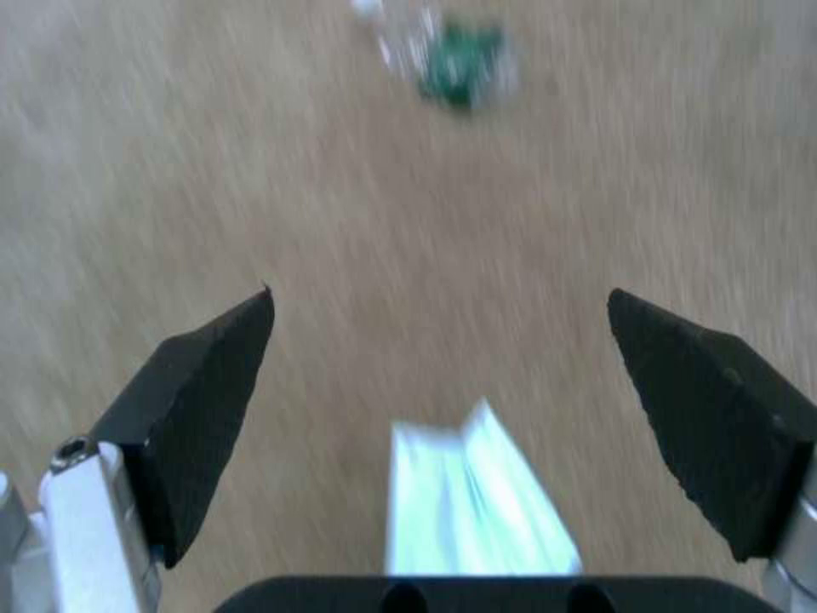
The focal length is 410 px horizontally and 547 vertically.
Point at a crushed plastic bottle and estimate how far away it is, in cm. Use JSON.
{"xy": [460, 66], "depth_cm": 38.4}
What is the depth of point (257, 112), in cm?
38.9
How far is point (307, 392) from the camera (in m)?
0.29
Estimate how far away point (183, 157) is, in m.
0.37
